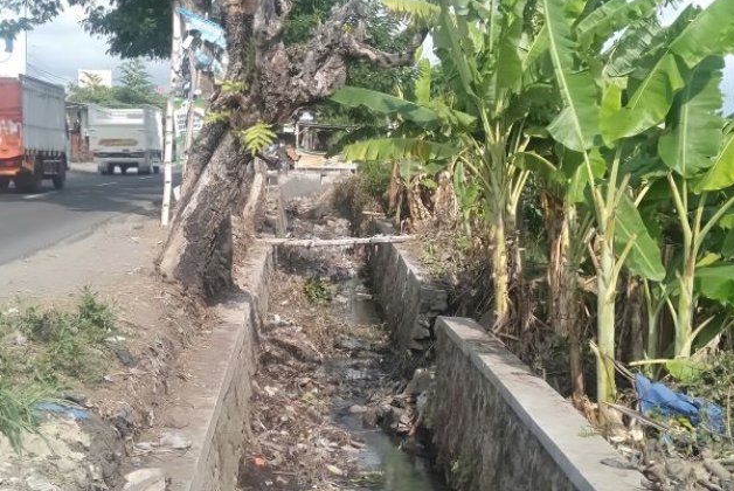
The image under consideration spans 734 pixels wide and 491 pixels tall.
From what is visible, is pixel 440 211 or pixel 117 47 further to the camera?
pixel 117 47

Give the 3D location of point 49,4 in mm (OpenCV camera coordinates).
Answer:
(-5904, -4491, 17134)

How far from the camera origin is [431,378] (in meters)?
9.60

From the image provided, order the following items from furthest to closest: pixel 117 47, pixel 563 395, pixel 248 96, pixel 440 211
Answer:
pixel 117 47 → pixel 440 211 → pixel 248 96 → pixel 563 395

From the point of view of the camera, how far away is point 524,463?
5.64m

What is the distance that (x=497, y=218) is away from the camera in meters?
8.57

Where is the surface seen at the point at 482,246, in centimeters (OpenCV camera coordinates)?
(134, 1, 1087)

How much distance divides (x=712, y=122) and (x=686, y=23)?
72 centimetres

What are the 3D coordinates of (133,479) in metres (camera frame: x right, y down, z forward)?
(-1.23, 1.23, 4.78)

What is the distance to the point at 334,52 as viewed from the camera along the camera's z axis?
28.3ft

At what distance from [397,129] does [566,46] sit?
393 cm

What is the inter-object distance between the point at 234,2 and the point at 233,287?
358cm

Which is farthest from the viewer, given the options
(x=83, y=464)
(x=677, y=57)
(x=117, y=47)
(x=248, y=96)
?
(x=117, y=47)

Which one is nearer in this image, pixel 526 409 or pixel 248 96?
pixel 526 409

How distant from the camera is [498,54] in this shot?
7.61 meters

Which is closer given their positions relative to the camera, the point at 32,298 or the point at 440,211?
the point at 32,298

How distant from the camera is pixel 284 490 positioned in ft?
24.9

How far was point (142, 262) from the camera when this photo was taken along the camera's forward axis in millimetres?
10338

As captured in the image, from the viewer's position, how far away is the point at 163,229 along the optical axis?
13.9 meters

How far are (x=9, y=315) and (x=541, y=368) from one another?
3.94 m

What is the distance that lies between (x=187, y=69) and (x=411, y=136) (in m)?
5.26

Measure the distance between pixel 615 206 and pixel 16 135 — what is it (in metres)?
21.0

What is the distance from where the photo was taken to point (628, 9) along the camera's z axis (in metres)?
6.50
